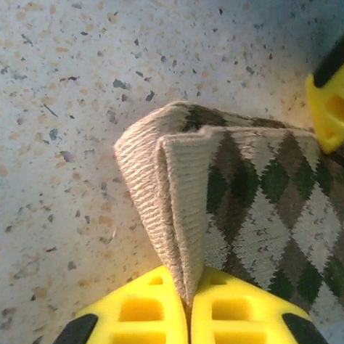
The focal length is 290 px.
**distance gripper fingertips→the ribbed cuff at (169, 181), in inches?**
1.6 inches

